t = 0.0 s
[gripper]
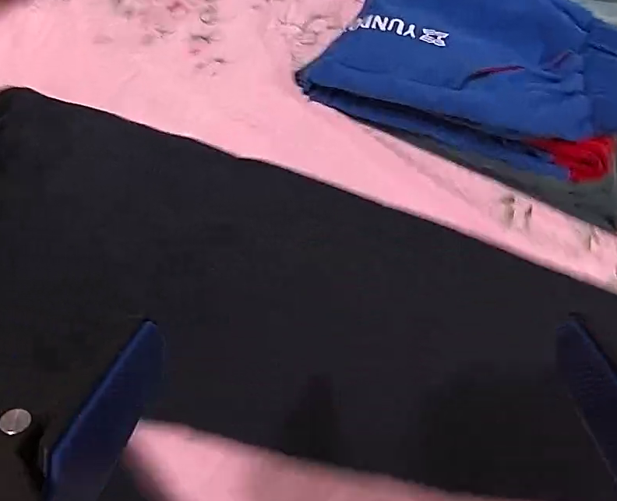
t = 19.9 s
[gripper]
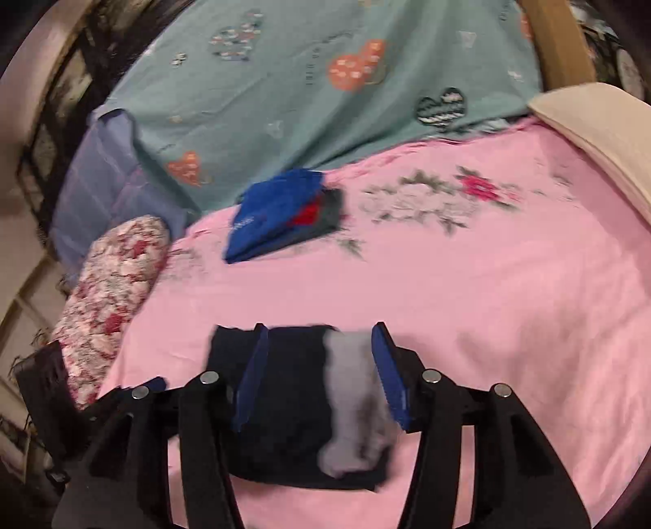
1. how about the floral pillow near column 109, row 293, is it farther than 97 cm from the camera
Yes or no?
no
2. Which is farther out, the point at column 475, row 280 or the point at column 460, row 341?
point at column 475, row 280
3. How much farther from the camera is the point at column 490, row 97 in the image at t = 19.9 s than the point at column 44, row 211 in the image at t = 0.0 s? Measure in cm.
15.5
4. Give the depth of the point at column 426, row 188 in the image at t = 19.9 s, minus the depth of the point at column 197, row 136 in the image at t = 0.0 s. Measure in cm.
8.7
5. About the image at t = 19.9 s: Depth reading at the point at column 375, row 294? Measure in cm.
30.4
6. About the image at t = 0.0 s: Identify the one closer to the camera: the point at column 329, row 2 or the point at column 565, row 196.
point at column 565, row 196
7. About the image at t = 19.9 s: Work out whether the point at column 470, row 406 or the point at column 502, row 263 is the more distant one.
point at column 502, row 263
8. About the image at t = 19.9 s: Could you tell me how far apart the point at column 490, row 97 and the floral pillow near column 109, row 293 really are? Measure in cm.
120.6
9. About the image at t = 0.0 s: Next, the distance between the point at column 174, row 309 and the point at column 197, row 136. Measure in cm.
14.0
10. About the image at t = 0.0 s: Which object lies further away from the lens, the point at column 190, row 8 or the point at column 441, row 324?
point at column 190, row 8
